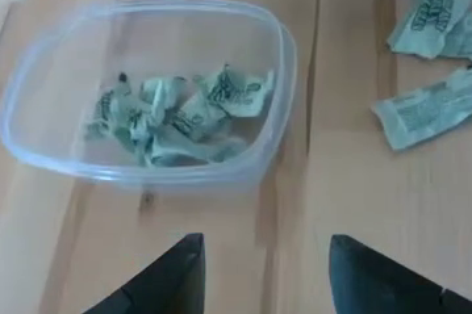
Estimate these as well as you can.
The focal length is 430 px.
<question>Which way, up or down in its own camera frame, should the end effector shift to point directly at the container at (149, 37)?</question>
<answer>up</answer>
<question>Left or right of the claw is the container at (149, 37)?</question>
<answer>left</answer>
<question>After going 30 centimetres forward, am I still short of the container at (149, 37)? (yes/no)</question>
<answer>no</answer>
